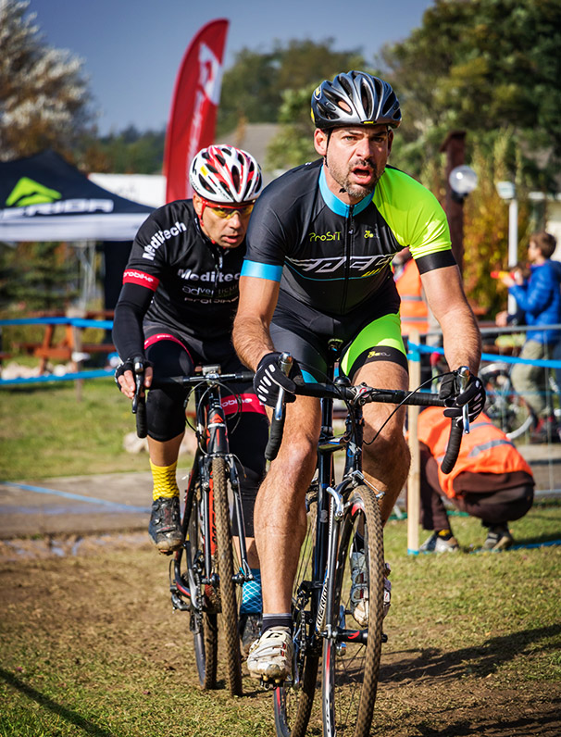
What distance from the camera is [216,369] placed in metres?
8.48

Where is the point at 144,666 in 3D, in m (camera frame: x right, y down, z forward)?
(-0.70, 1.53, 8.70)

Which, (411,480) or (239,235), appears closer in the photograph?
(239,235)

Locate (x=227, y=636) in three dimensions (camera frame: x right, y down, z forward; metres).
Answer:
(-0.23, 1.18, 7.43)

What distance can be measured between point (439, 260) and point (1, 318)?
40417 millimetres

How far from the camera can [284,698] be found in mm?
6535

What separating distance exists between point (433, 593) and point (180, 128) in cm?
1773

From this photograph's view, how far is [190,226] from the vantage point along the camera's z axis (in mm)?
9094

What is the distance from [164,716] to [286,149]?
70027mm

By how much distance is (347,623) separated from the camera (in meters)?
9.74

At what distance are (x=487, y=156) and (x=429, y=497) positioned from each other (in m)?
43.4

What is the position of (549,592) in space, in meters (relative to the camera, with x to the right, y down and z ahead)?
(1.62, 1.34, 10.16)

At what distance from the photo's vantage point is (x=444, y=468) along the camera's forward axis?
234 inches

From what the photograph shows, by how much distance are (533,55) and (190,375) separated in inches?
2066

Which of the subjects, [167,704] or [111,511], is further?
[111,511]

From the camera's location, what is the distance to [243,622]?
27.8 ft

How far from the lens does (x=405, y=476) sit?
22.8ft

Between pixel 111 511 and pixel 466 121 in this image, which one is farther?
pixel 466 121

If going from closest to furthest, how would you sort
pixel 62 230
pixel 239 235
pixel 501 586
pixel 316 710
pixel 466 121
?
1. pixel 316 710
2. pixel 239 235
3. pixel 501 586
4. pixel 62 230
5. pixel 466 121

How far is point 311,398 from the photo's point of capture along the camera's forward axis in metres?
6.69

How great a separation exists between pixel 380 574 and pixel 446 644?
3.39 meters

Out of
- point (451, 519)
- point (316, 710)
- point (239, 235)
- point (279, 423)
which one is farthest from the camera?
point (451, 519)

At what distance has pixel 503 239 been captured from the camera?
34.8m
